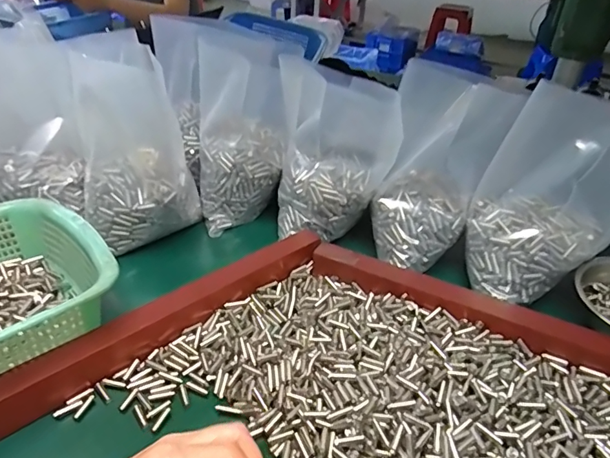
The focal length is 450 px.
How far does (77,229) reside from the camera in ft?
1.452

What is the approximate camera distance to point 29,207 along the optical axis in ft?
1.612

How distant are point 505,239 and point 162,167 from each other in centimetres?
39.5

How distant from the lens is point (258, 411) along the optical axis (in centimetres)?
36.3

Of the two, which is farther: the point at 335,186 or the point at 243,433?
the point at 335,186

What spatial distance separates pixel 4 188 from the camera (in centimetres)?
50.2

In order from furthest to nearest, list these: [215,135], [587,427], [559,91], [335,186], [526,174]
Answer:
[215,135] → [335,186] → [526,174] → [559,91] → [587,427]

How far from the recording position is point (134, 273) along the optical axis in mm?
540

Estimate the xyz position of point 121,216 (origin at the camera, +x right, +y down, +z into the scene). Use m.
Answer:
(-0.208, -0.014, 0.511)

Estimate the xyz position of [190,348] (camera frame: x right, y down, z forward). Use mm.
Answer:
(-105, 109, 415)

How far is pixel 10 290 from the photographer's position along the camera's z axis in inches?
17.48

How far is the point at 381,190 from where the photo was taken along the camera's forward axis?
1.720 ft

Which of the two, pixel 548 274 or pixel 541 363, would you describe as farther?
pixel 548 274

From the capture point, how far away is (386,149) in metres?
0.493

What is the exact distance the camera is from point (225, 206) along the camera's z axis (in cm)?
58.5

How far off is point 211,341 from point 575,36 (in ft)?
1.662

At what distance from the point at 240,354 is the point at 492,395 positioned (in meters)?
0.214

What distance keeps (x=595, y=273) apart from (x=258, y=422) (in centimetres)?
37.6

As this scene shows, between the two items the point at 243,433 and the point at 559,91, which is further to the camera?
the point at 559,91

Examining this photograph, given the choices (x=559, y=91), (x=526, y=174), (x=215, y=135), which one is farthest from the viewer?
(x=215, y=135)

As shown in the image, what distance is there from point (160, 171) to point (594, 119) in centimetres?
45.2

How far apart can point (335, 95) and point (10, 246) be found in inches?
15.83

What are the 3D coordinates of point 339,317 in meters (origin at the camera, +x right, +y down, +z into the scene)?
(0.033, 0.084, 0.429)
